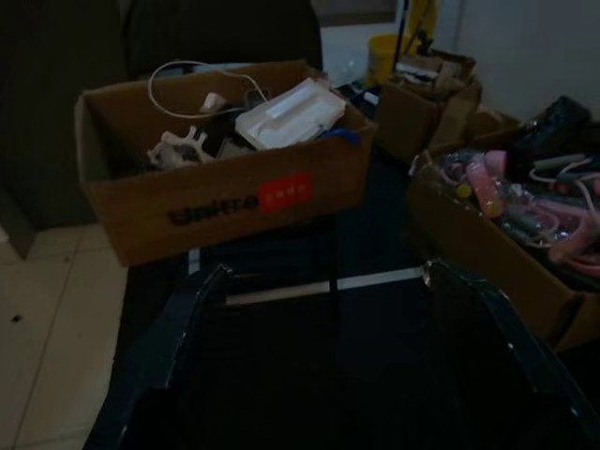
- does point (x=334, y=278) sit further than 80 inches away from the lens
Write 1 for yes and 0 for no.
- 0
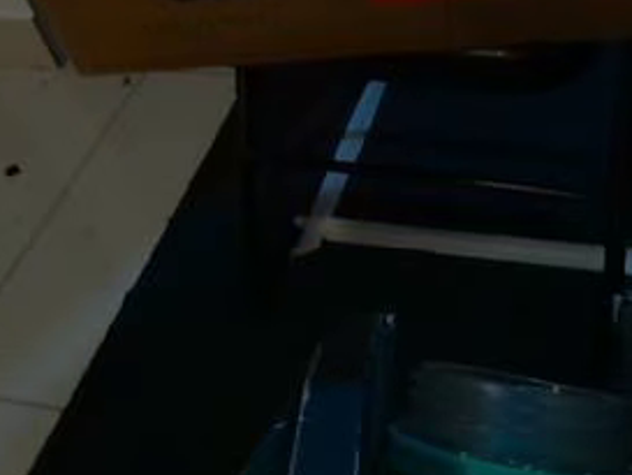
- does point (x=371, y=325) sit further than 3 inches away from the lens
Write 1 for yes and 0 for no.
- 1
